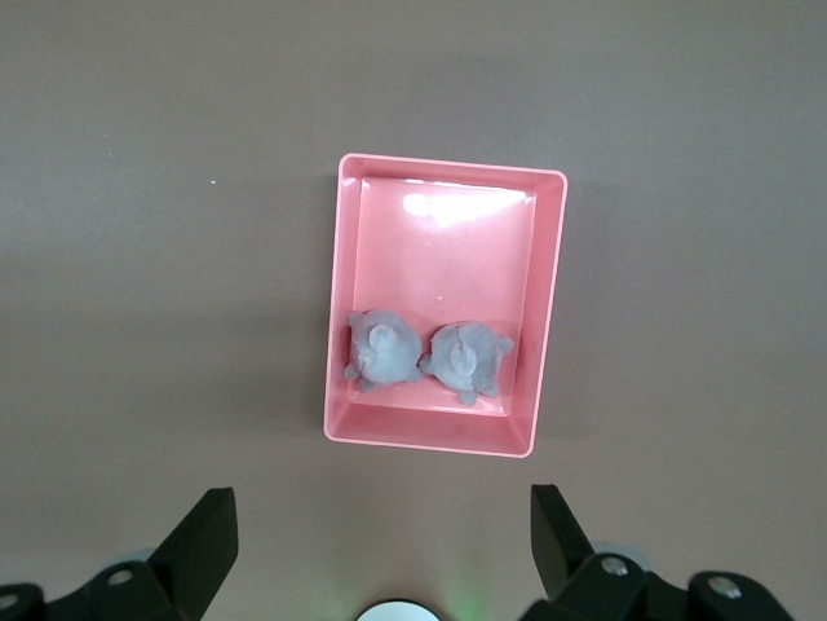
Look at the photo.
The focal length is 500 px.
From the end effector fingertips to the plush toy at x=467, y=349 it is 0.423 meters.
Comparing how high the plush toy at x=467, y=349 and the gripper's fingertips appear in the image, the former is higher.
